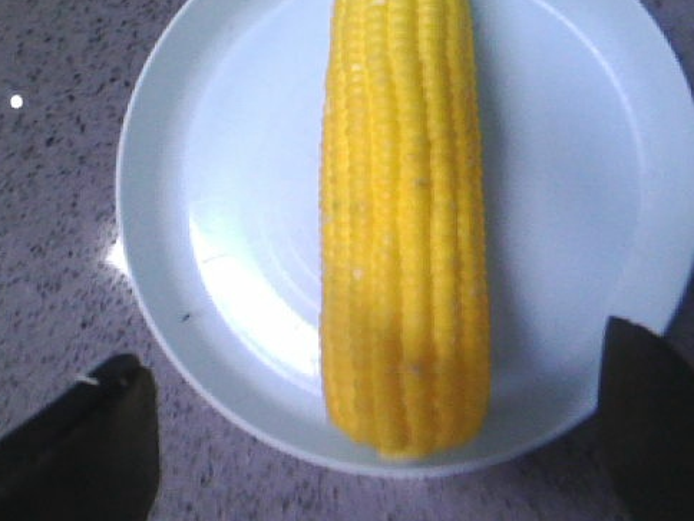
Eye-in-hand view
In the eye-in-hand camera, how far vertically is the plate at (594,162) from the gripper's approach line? up: 0.3 cm
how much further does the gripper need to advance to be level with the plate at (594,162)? approx. 12.5 cm
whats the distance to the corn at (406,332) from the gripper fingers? approx. 7.4 cm
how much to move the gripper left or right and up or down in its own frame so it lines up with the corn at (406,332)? right: 0.7 cm; down: 2.7 cm
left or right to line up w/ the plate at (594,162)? right
